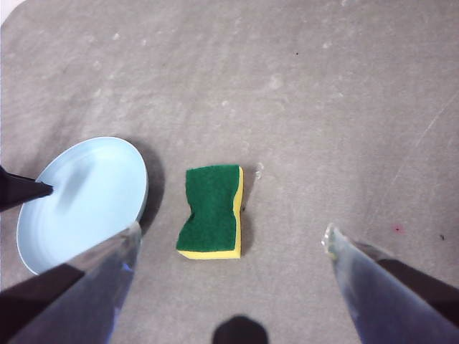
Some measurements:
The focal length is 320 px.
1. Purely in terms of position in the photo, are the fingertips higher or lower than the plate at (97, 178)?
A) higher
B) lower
B
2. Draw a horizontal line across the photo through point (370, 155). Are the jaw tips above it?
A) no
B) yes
A
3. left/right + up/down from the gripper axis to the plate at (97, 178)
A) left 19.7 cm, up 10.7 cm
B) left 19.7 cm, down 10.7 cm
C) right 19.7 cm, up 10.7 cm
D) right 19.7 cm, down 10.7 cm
B
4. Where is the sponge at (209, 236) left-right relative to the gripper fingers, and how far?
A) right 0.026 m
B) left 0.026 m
B
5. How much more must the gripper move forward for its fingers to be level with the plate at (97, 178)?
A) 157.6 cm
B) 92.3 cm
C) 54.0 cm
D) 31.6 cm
D
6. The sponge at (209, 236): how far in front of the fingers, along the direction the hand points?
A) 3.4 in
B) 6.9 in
B
